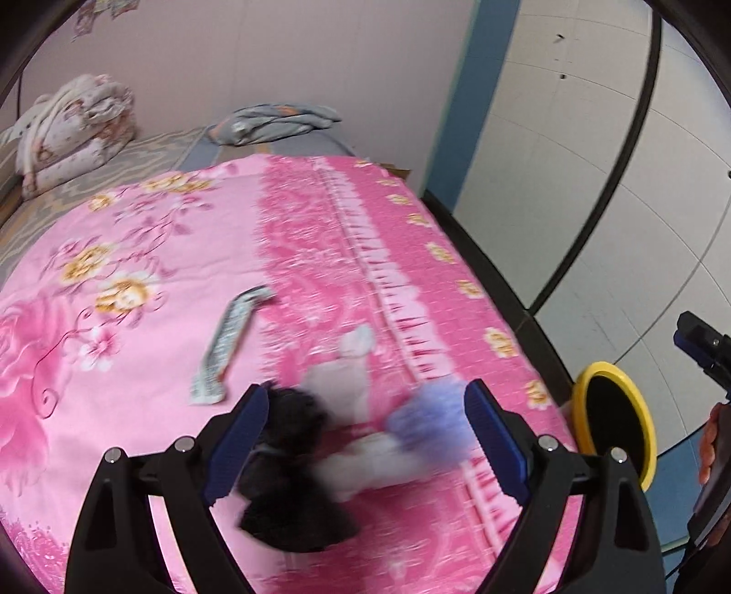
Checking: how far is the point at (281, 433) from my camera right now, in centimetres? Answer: ~14.8 centimetres
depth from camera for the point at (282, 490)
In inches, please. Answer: ~5.3 inches
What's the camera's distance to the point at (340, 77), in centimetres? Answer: ~109.3 centimetres
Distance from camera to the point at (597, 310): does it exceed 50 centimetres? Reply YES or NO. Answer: YES
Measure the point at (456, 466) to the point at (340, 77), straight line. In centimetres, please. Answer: ~163.8 centimetres
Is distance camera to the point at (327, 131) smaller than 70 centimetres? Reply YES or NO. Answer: NO
